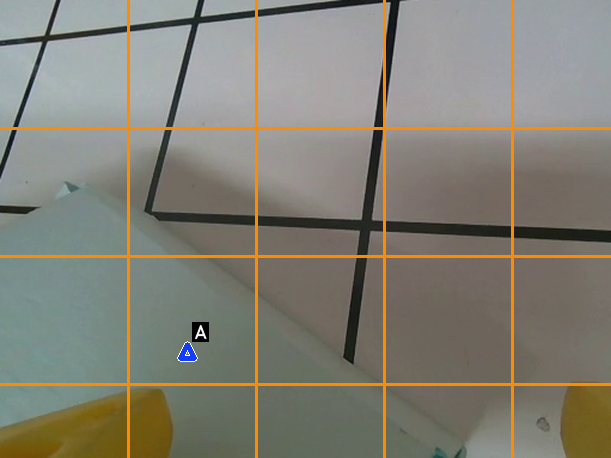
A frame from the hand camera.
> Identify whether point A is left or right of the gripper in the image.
left
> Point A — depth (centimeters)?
12.5
